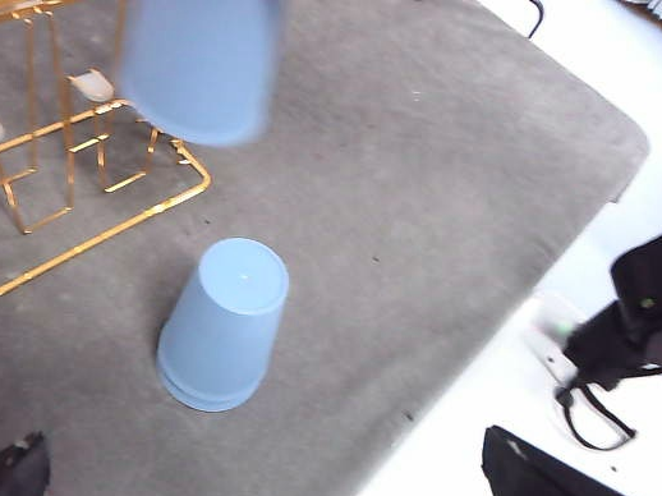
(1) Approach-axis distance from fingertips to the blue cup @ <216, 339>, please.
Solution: 23.6 centimeters
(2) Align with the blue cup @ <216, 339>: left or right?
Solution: left
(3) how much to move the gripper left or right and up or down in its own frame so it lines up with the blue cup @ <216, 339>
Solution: left: 3.4 centimeters, then down: 7.8 centimeters
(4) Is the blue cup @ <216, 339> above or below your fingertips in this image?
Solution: above
